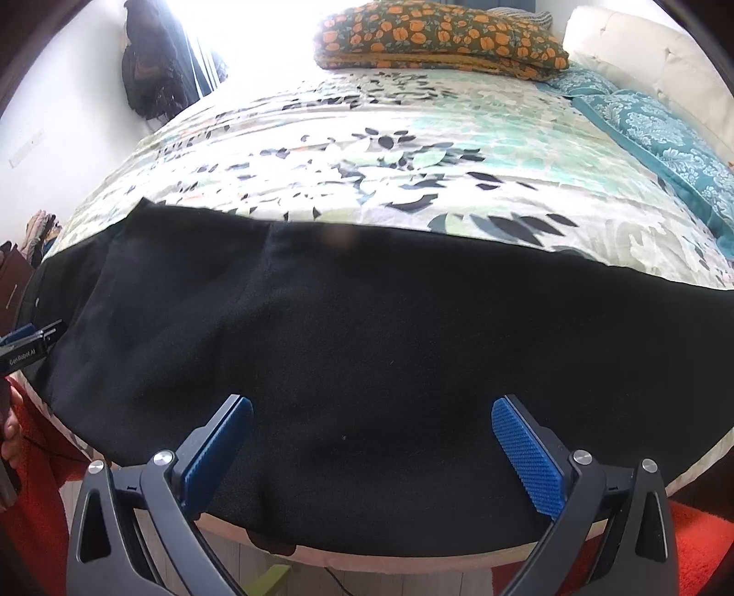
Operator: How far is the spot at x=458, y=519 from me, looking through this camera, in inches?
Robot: 4 inches
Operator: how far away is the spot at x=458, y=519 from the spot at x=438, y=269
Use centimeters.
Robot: 13 centimeters
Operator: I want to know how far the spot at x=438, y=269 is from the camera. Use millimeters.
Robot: 161 millimeters
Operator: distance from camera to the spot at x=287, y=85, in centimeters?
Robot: 63 centimeters
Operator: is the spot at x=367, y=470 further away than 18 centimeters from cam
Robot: no
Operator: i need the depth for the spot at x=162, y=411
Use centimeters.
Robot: 12 centimeters
